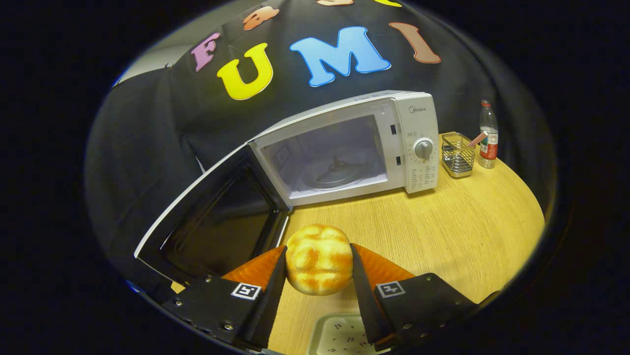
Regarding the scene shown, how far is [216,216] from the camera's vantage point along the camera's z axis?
0.705 ft

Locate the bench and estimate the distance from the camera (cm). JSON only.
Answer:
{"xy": [443, 222], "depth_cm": 23.2}

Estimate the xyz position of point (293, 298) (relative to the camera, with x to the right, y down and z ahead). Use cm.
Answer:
(-4.6, 22.6, 20.7)

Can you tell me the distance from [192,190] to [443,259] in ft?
1.314

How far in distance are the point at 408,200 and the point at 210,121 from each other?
0.940 metres

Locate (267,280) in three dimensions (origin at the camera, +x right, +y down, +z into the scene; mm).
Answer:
(-32, 69, 80)

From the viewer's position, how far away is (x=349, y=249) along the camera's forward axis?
4.73 inches

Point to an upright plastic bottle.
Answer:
(491, 134)

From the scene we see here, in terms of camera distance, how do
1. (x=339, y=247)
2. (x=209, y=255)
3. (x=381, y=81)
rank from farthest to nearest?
(x=381, y=81)
(x=209, y=255)
(x=339, y=247)

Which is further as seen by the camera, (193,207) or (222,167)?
(222,167)

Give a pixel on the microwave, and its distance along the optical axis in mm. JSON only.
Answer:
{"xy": [354, 148], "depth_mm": 528}

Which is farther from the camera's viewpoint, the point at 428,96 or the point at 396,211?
the point at 396,211

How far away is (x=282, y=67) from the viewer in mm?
485

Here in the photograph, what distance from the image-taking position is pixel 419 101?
0.194 m

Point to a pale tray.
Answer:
(337, 335)

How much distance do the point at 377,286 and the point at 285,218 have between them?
1.117 ft

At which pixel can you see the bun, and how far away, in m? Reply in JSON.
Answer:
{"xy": [319, 266], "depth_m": 0.104}

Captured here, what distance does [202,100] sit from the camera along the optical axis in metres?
0.576

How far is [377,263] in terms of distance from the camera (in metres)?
0.098

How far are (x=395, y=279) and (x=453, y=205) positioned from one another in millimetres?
293

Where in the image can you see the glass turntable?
(339, 172)

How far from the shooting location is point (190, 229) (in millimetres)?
159

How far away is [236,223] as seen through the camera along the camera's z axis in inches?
9.87
